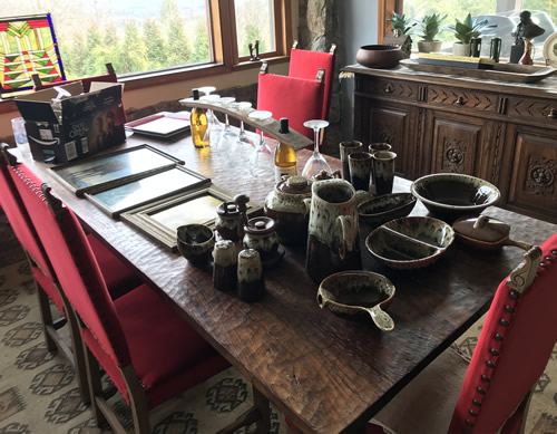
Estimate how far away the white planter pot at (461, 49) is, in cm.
290.6
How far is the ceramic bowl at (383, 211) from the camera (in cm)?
140.3
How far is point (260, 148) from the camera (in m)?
1.844
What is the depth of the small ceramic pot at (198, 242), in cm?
126.6
